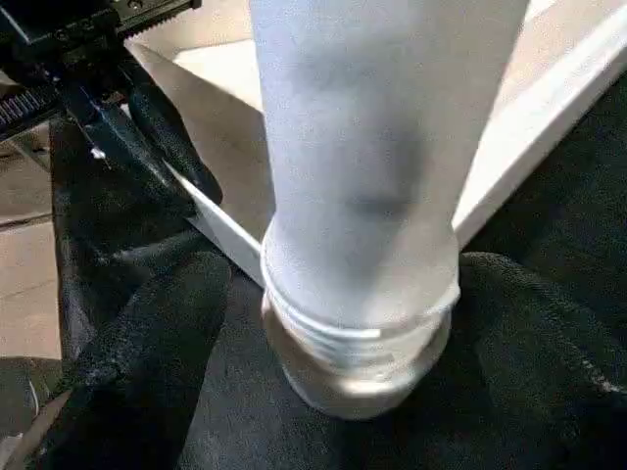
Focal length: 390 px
How much distance lies between the surface at column 470, row 409 and the surface at column 466, row 429, point to point in centimeters?
Answer: 0.6 cm
What is the range offset of the surface at column 554, row 180 behind the surface at column 470, row 409 in centimeters?
Answer: 6.6 cm
Along the viewing direction, how far away is the surface at column 466, row 429 in centimeters?
Answer: 12.1 cm
How much is the distance from the surface at column 602, row 107 to the surface at column 455, row 440 in centimeters?
Answer: 21.2 cm
Determine whether the surface at column 610, row 180 or the surface at column 455, row 440 is closer to the camera.
Answer: the surface at column 455, row 440
How much farther from the camera is the surface at column 602, row 107 than the surface at column 479, row 451 in centimeters?
Answer: 10.5 cm
